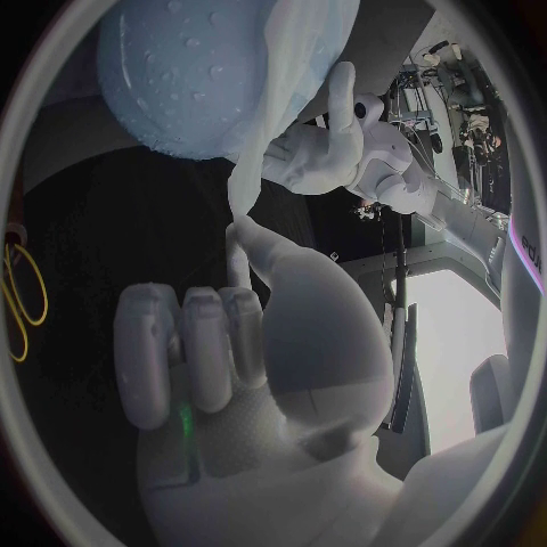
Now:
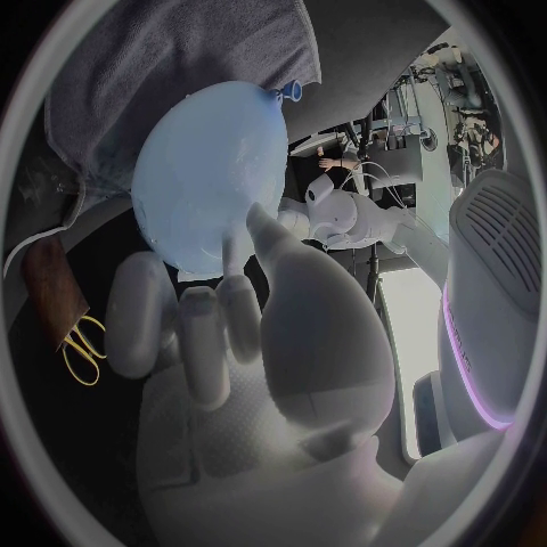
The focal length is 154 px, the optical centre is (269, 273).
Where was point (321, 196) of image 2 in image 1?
[373, 114]
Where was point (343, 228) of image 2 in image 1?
[401, 160]
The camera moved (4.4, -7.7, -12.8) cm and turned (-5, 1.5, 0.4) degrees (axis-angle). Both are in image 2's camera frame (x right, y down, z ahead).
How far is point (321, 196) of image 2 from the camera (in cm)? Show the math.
Match in image 1: (373, 114)
Lens distortion: too large to triangulate
Depth by eye ~ 25.6 cm
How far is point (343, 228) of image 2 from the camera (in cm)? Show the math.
Match in image 1: (401, 160)
Lens distortion: too large to triangulate
Depth by eye ~ 27.1 cm
